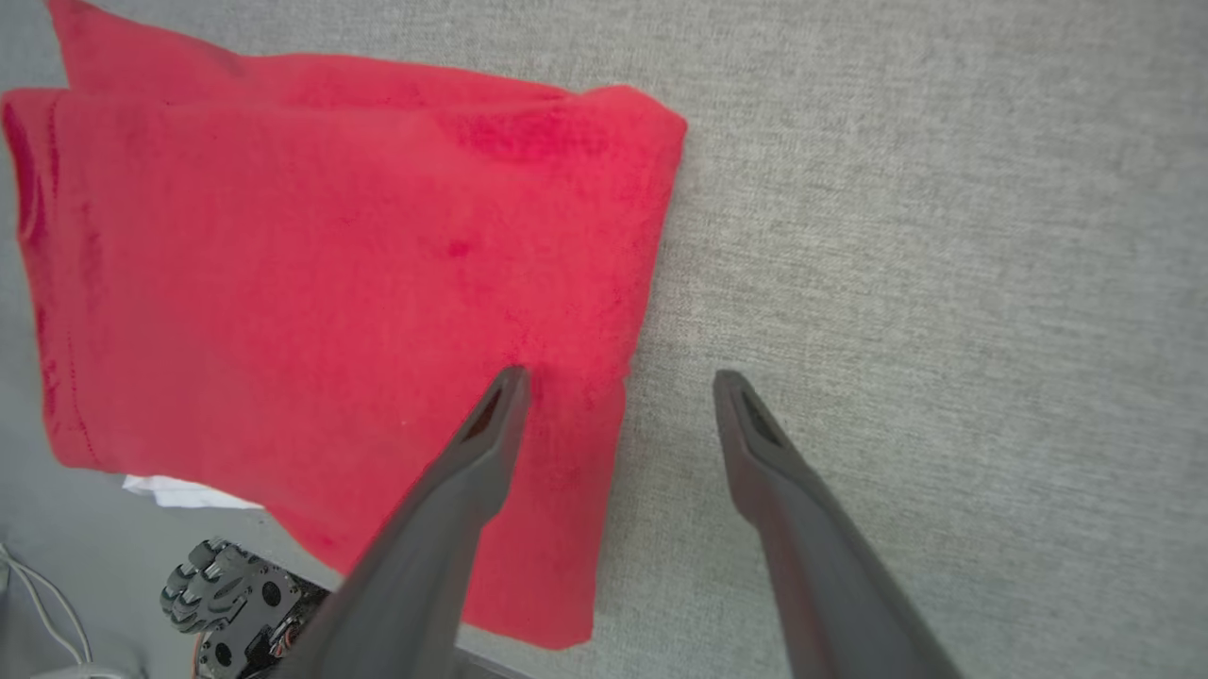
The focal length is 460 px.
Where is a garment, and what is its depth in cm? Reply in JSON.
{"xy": [328, 232], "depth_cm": 13.2}
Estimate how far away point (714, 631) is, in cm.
14.0
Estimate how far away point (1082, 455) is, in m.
0.11
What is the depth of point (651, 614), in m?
0.14
